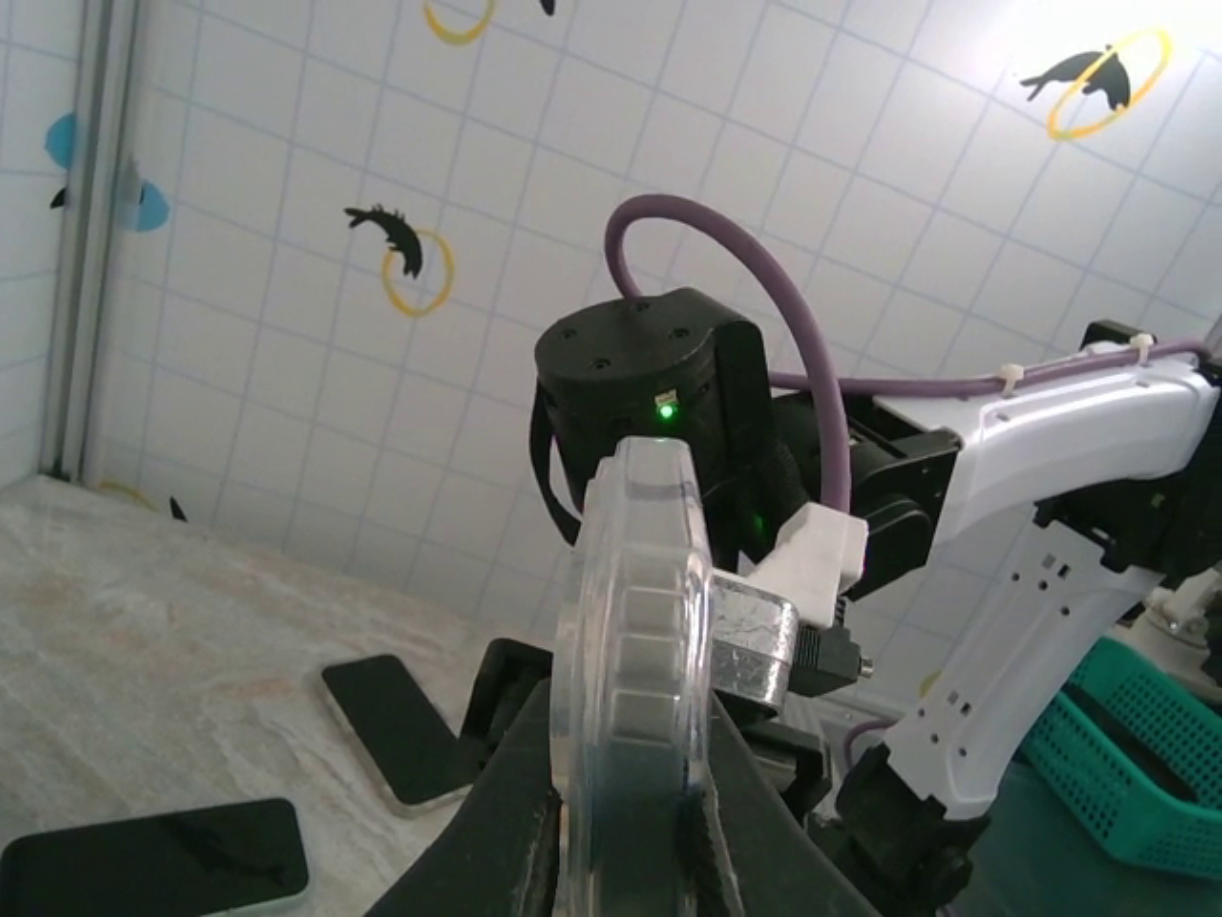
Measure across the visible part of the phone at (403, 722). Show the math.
Actual span ≈ 6.9 cm
Edges: (358, 753), (431, 704)
Span in the image = √((431 − 358)² + (753 − 704)²) = 88 px
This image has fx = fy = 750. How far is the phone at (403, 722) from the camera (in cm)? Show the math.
Depth = focal length × actual span ÷ span in the image = 750 × 6.9 ÷ 88 = 58.8 cm
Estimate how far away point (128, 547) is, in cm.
65.7
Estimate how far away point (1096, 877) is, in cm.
70.8
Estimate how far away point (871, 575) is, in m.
0.28
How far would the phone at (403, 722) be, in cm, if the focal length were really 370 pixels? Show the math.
Depth = focal length × actual span ÷ span in the image = 370 × 6.9 ÷ 88 = 29.0 cm
